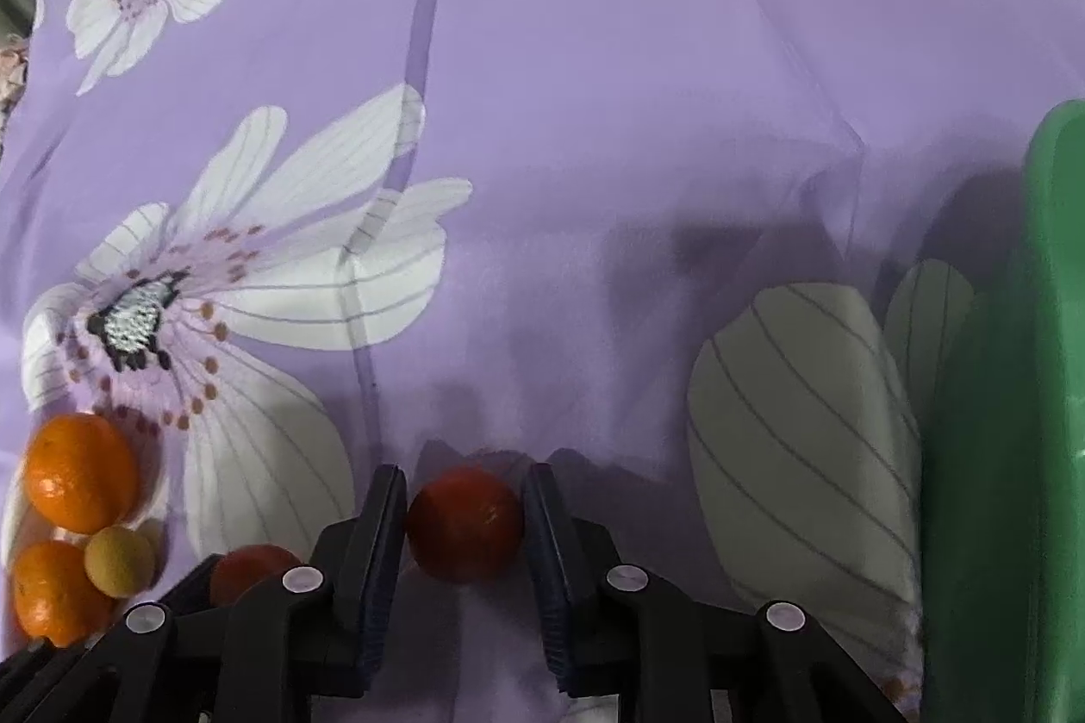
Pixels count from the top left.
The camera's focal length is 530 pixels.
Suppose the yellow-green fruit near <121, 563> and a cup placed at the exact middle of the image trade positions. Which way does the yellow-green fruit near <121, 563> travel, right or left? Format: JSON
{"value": "right"}
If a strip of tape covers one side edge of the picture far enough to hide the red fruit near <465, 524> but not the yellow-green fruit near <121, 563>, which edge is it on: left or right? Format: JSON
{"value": "right"}
